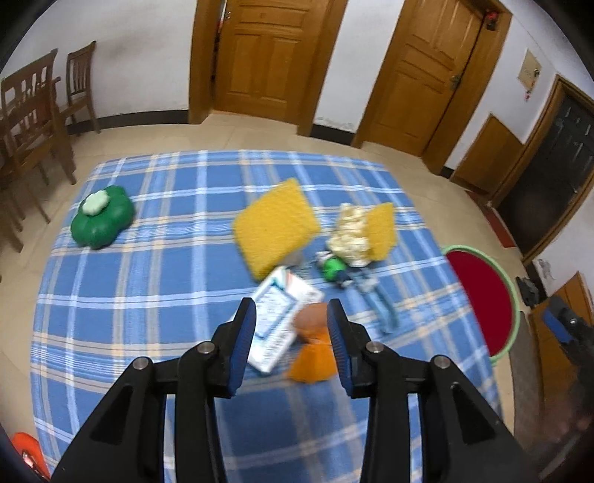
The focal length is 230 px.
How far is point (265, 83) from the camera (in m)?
1.51
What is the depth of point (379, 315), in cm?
21.9
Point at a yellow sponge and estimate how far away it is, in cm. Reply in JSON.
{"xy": [279, 223], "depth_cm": 20.8}
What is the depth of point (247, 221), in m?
0.23
